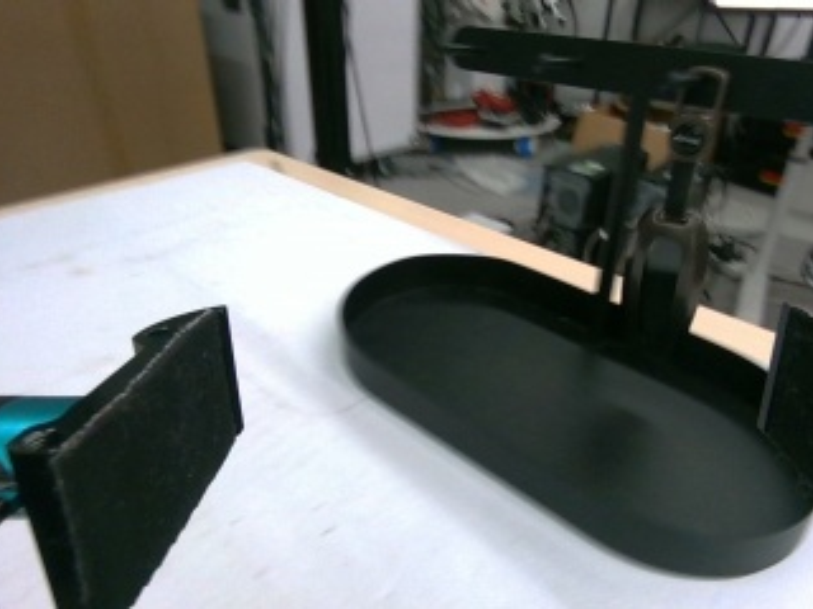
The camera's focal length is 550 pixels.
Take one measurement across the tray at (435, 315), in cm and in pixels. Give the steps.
True span ≈ 29.9 cm
Opposite edges: (347, 299), (809, 516)
Span in the image = √((809 − 347)² + (516 − 299)²) = 510 px
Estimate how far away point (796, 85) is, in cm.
23.6
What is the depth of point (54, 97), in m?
1.439
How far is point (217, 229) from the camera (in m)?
0.534
